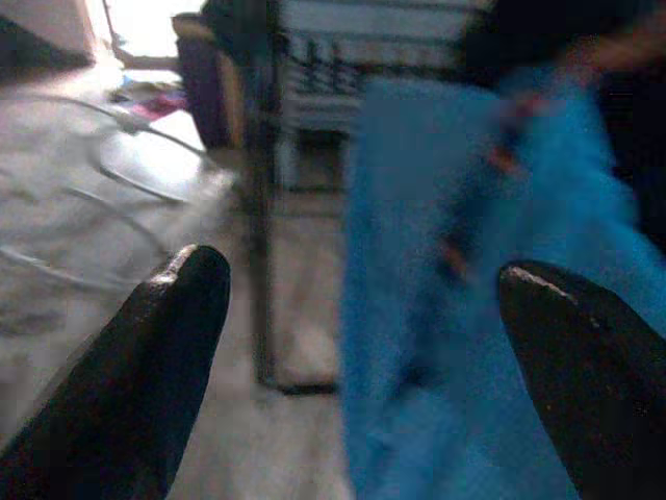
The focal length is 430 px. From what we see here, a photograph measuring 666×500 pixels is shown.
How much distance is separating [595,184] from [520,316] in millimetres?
106

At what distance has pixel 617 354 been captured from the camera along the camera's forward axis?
0.212 ft

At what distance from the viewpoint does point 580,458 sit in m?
0.072

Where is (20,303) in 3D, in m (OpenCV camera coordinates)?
(-0.704, 0.120, 0.933)

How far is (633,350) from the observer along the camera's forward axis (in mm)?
64

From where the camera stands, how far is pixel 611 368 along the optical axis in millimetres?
65

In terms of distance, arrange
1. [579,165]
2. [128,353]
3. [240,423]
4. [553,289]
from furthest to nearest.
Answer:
[240,423]
[579,165]
[553,289]
[128,353]

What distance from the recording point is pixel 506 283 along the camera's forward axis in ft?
0.324

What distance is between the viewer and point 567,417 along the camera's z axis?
2.99 inches

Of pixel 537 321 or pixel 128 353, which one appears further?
pixel 537 321

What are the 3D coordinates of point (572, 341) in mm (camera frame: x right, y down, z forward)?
(42, 16, 74)

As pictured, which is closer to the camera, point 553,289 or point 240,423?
point 553,289

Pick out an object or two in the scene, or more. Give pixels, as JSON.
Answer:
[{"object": "blue cloth", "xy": [468, 293]}]

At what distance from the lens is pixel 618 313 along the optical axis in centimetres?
7.2

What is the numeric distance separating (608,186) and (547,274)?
0.105 meters

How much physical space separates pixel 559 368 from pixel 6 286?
1190 millimetres

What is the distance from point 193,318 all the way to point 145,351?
0.59 inches

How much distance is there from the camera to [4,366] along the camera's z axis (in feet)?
2.740
